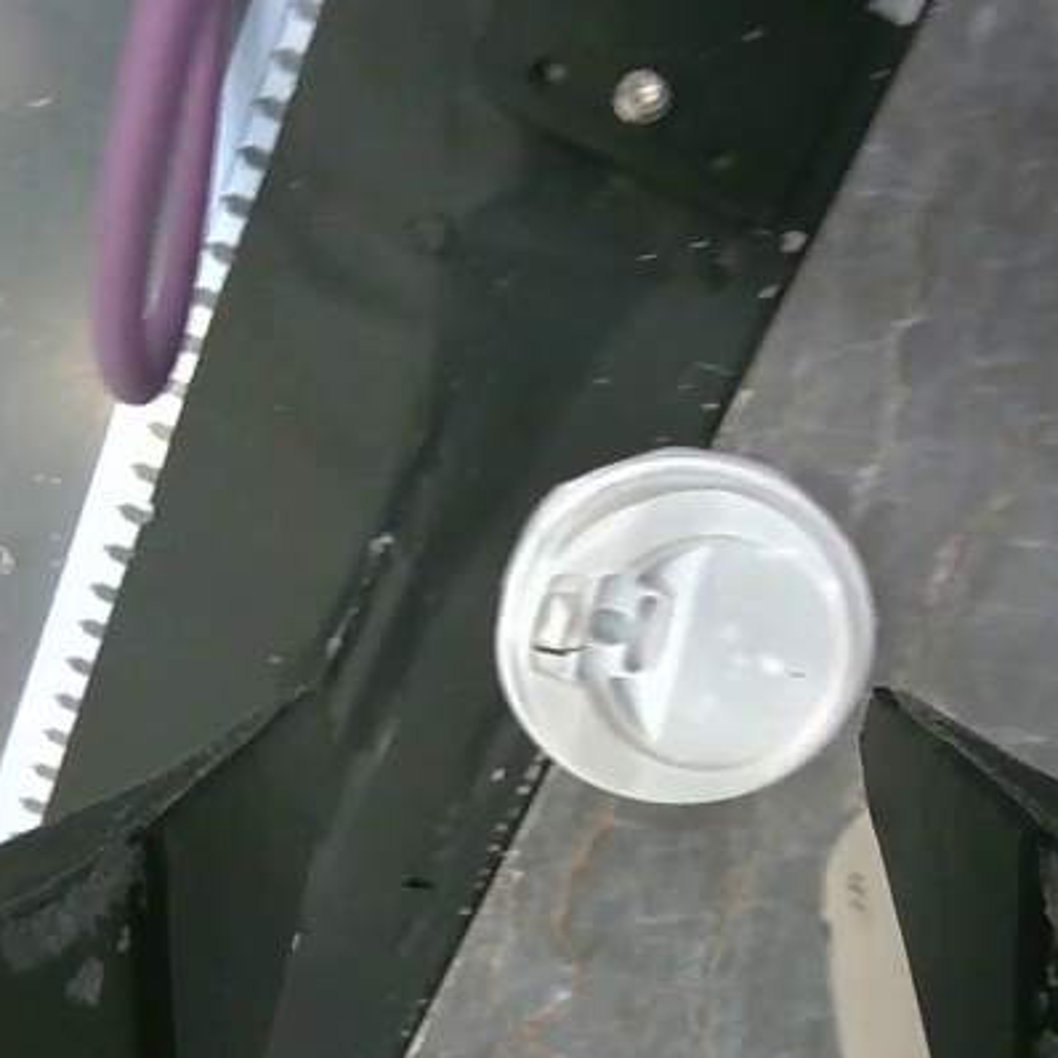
How wide should I open the fingers to get around the lid at (687, 607)? Give it in cm.
=> Somewhere near 9.0 cm.
